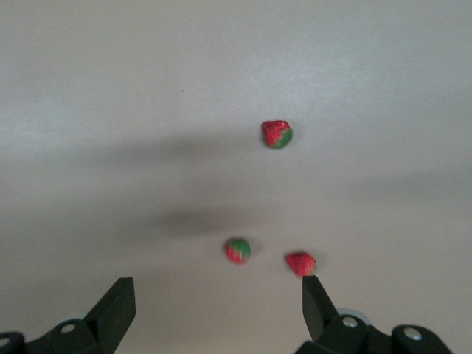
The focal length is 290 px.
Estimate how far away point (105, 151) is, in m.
0.350
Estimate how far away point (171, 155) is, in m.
0.348
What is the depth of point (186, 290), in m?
0.388
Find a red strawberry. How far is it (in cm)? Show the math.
Location: (300, 262)
Opposite edges: (288, 265), (315, 262)
Apparent size = sqrt((315 - 288)^2 + (265 - 262)^2) = 27 px
True size: about 3.4 cm
Distance = focal length * true size / apparent size = 290 * 3.4 / 27 = 36.5 cm
